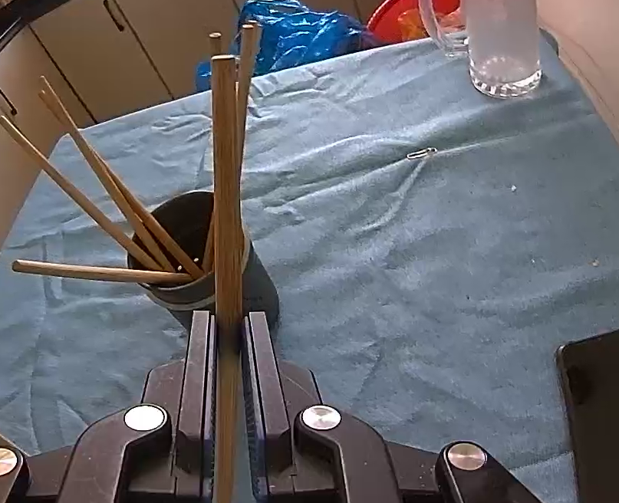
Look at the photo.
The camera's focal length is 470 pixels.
| point <370, 353> distance from lens | 12.8 inches. |
| point <529, 175> distance from lens | 14.7 inches. |
| point <105, 332> distance from lens | 15.5 inches. |
| point <112, 430> distance from lens | 2.9 inches. |
| point <130, 68> distance from lens | 59.0 inches. |
| point <39, 257> distance from lens | 19.1 inches. |
